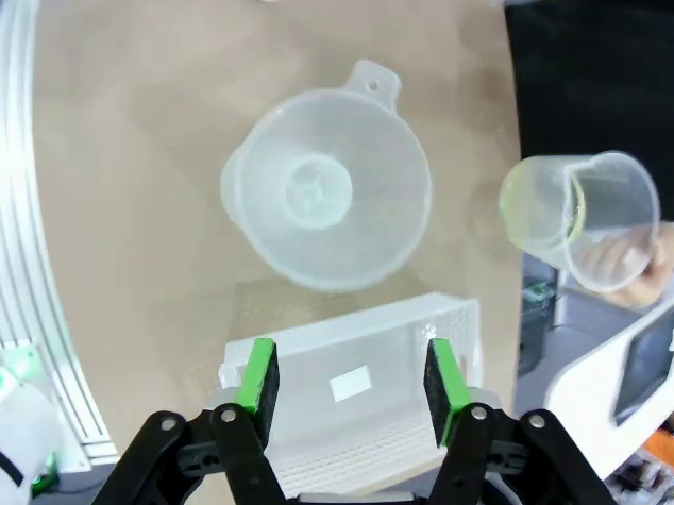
Between the funnel at (326, 205) and the surface at (617, 420), how far is it? Answer: Approximately 102 cm.
Looking at this photo, would you say the funnel at (326, 205) is nearer to the camera than the surface at (366, 266)? Answer: No
At what distance from the camera does the surface at (302, 158) appear? Answer: Roughly 23 cm.
If I drew a straight line from the surface at (366, 266) to the surface at (503, 224), how long would it be? Answer: About 37 cm apart.
Which is nearer to the camera, would you say: the surface at (617, 420) or the surface at (503, 224)? Answer: Looks like the surface at (503, 224).
the surface at (358, 45) or the surface at (247, 428) nearer to camera Answer: The closer one is the surface at (247, 428).
How far is the surface at (318, 319) from me, looking through this camera? Answer: Close to 43 cm.
how far between the surface at (318, 319) and the surface at (247, 428) Answer: The distance is about 34 cm.
